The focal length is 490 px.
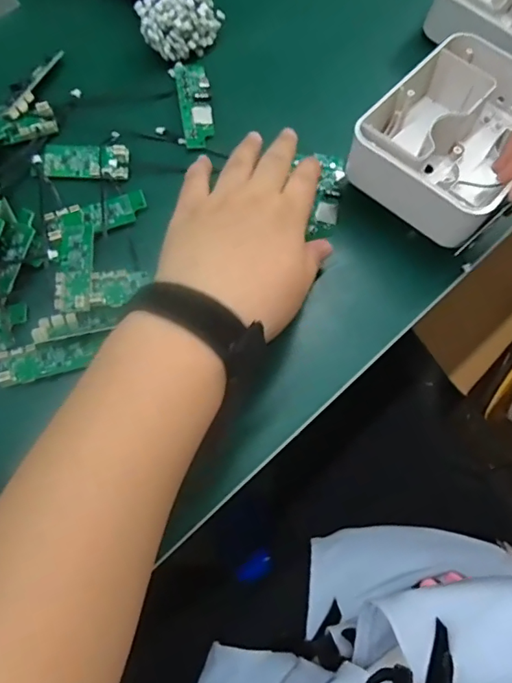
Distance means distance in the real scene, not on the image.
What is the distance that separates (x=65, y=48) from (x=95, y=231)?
0.17 metres

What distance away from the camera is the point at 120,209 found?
1.139ft

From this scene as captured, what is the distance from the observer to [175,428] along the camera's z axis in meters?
0.22

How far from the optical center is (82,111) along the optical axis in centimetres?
37.0

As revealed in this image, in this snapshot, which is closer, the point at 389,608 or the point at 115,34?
the point at 389,608

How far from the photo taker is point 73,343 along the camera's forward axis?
32.4 centimetres

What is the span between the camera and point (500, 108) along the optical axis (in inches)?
13.81

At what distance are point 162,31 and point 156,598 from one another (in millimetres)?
525

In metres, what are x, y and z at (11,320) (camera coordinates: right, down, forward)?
(-0.163, -0.014, 0.324)

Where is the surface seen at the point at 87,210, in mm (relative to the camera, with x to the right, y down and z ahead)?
(-118, -92, 343)

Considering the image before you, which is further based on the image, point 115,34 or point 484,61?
point 115,34

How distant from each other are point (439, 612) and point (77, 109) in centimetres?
41.0

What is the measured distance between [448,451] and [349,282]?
252 millimetres

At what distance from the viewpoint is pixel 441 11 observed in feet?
1.22

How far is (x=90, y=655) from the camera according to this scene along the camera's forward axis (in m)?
0.19

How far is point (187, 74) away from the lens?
374 mm

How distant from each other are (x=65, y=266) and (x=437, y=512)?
429mm

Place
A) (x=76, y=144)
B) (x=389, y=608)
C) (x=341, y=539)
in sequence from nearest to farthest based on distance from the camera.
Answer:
(x=389, y=608)
(x=76, y=144)
(x=341, y=539)

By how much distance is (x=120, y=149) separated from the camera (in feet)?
1.16

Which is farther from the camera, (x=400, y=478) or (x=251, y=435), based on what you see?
(x=400, y=478)

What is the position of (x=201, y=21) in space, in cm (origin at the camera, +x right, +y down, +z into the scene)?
(-4.0, -23.9, 36.5)

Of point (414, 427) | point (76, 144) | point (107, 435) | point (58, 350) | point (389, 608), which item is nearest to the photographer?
point (107, 435)

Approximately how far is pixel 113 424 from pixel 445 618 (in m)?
0.20
